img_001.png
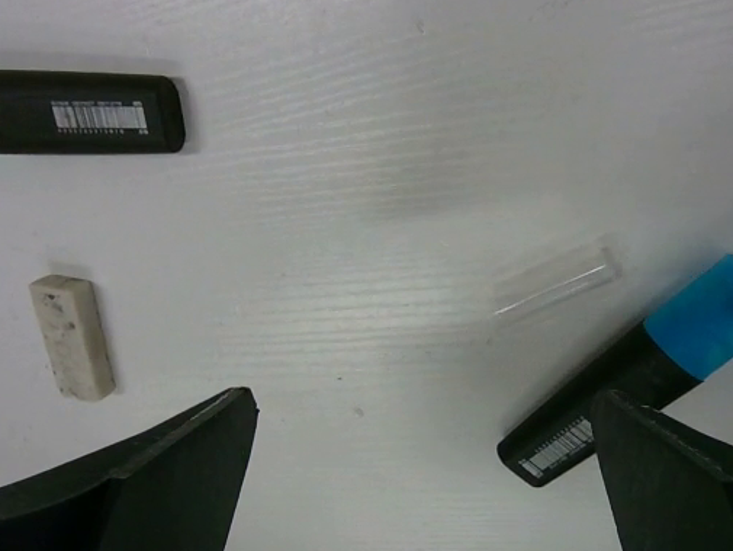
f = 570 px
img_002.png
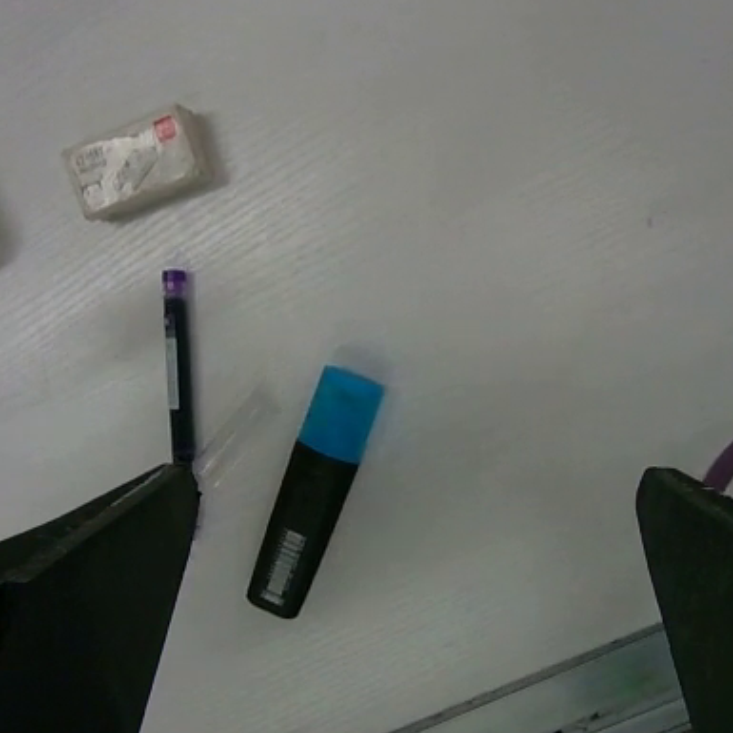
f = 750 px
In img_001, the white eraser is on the left.
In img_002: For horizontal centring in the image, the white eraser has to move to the right.
